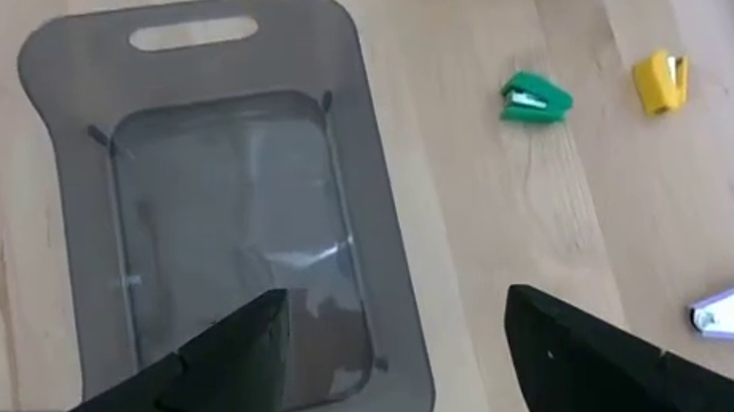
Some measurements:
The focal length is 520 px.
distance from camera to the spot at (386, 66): 0.316 m.
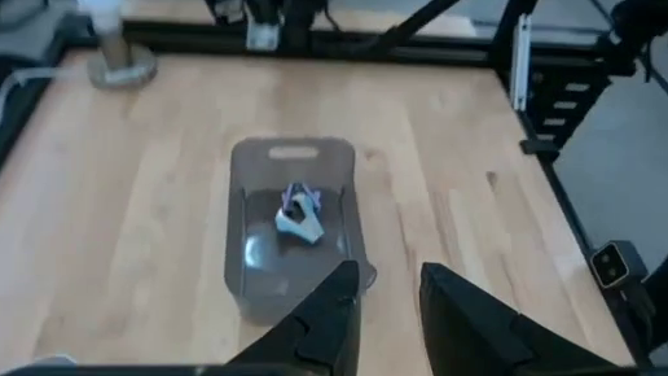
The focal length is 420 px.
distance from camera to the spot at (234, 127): 0.608 m.
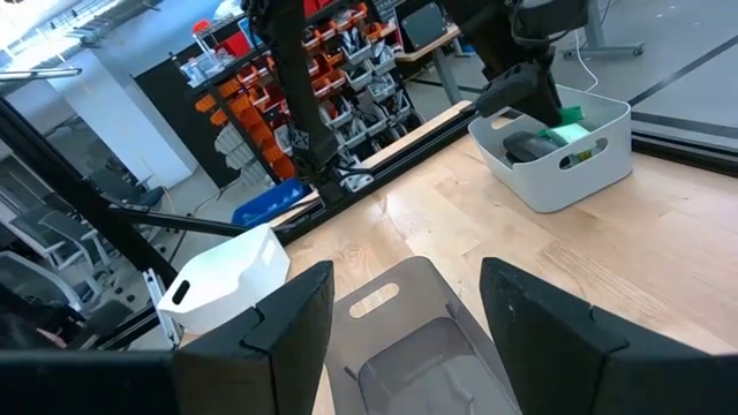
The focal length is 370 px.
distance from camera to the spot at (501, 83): 0.367 m.
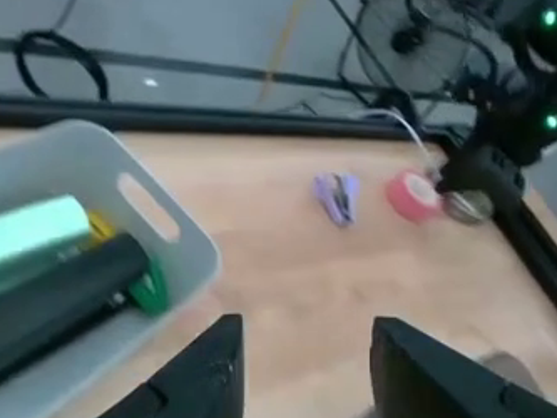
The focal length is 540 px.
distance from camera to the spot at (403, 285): 0.558 m.
